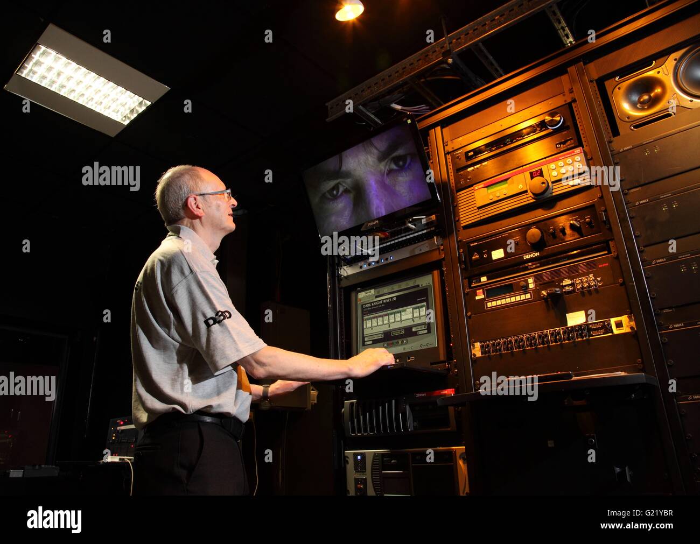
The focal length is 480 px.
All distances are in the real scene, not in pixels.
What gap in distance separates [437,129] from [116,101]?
227 centimetres

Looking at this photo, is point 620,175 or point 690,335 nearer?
point 690,335

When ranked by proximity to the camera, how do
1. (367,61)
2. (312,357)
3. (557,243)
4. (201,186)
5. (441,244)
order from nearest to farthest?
(312,357), (201,186), (557,243), (441,244), (367,61)

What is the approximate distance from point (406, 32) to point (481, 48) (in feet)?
1.60

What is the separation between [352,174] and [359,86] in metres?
0.62

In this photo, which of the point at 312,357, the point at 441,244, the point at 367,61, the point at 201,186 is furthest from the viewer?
the point at 367,61

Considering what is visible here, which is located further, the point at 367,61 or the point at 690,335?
the point at 367,61

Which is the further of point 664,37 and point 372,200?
point 372,200

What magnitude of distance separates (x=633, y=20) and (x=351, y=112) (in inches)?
65.5

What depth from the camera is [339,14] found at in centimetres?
271

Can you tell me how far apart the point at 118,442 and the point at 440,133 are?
3.58 m

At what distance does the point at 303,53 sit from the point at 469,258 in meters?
1.72

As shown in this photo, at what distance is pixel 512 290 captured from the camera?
2.12m

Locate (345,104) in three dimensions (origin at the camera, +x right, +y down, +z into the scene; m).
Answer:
(-0.03, -1.07, 3.07)

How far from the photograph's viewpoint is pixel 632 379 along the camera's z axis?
1.43m

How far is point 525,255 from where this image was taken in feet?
6.95

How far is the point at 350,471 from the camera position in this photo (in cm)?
240

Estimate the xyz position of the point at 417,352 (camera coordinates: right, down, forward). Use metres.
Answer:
(0.33, 0.40, 2.38)

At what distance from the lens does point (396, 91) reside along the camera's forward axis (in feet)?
9.48

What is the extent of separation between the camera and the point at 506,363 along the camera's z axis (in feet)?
6.75

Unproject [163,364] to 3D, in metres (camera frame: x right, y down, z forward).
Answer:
(-0.53, 0.26, 1.37)

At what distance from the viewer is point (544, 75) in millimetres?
2268

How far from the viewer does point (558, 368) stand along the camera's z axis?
1897mm
